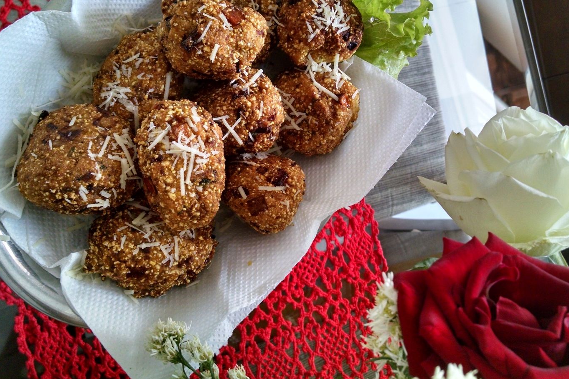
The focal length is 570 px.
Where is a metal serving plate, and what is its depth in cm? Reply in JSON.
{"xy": [21, 269], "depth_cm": 24.4}
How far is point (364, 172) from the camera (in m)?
0.285
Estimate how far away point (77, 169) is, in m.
0.232
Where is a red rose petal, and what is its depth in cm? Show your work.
Pixel: (453, 281)
Edges: (451, 329), (462, 245)
Size in the image = √((462 − 451)² + (329 − 245)²) = 85 px
Physical size ≈ 2.4 cm
Depth = focal length × physical size / size in the image = 570 × 2.4 / 85 = 16.1 cm
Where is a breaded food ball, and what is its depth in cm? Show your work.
Pixel: (146, 250)
Edges: (89, 242), (211, 258)
Size in the image = √((211 − 89)² + (258 − 242)²) = 123 px
Physical size ≈ 5.4 cm
Depth = focal length × physical size / size in the image = 570 × 5.4 / 123 = 25.0 cm
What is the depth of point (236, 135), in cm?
25.2
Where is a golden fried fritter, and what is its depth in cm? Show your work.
Pixel: (181, 163)
Edges: (171, 100), (191, 227)
Size in the image = √((191 − 171)² + (227 − 100)²) = 129 px
Physical size ≈ 5.2 cm
Depth = focal length × physical size / size in the image = 570 × 5.2 / 129 = 23.0 cm
